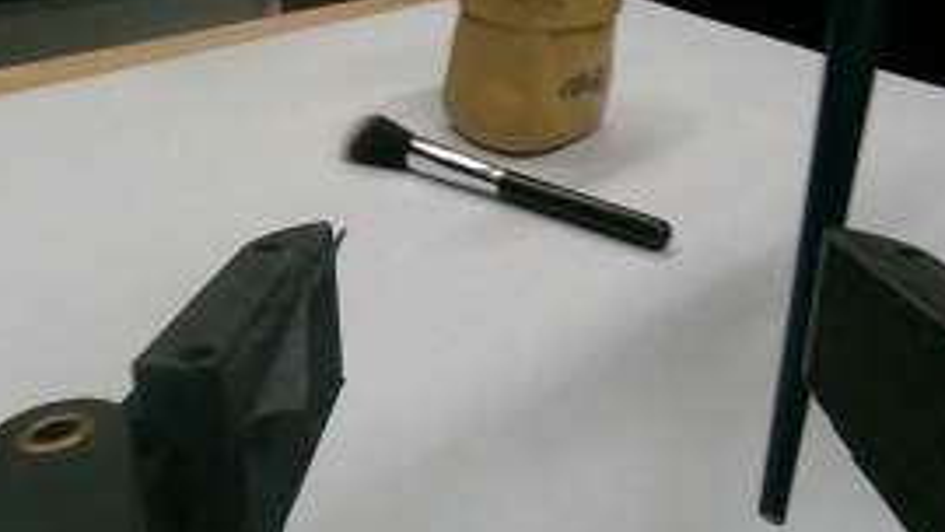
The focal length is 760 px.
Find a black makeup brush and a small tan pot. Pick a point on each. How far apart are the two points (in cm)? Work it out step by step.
Black makeup brush: at (383, 145), depth ≈ 33.6 cm
Small tan pot: at (530, 78), depth ≈ 33.6 cm
Offset across the image ≈ 7.1 cm
Depth offset = 33.6 - 33.6 = 0.0 cm
Distance = sqrt(offset across the image^2 + depth offset^2) = sqrt(7.1^2 + 0.0^2) = 7.1 cm
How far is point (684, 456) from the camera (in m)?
0.213
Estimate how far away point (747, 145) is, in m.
0.384
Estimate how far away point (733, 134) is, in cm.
39.4
